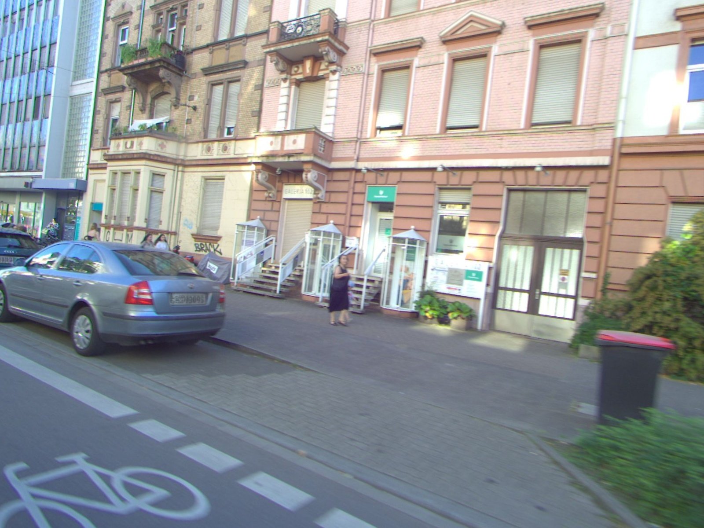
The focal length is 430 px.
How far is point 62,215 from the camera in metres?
27.1

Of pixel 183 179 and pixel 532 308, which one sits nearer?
pixel 532 308

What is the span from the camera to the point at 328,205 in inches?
576

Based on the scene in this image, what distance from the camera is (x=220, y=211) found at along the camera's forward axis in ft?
59.1

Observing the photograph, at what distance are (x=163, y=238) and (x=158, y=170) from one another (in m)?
4.46

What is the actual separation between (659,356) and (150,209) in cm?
1904

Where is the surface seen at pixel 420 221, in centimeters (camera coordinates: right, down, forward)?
(206, -122, 1293)

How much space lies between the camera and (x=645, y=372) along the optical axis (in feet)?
14.2

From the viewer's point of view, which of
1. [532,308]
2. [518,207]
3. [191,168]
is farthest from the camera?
[191,168]

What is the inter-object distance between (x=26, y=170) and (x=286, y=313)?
26.1m

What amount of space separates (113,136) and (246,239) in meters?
9.83

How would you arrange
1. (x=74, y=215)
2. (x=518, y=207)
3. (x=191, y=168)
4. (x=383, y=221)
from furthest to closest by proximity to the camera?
(x=74, y=215) > (x=191, y=168) > (x=383, y=221) > (x=518, y=207)

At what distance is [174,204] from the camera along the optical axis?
747 inches

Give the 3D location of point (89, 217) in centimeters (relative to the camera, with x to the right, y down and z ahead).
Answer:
(-1366, -233, 2321)

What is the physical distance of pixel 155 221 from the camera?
19019mm

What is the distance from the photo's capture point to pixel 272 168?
15506 millimetres

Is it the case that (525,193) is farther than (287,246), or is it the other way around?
(287,246)

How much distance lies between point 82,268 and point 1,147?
1240 inches

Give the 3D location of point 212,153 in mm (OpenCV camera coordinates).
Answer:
(-5699, -4358, 18123)

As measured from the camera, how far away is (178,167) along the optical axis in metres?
19.0

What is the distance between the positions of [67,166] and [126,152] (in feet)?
33.5

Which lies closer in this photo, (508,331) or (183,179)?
(508,331)

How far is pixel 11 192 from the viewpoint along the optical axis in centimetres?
3021
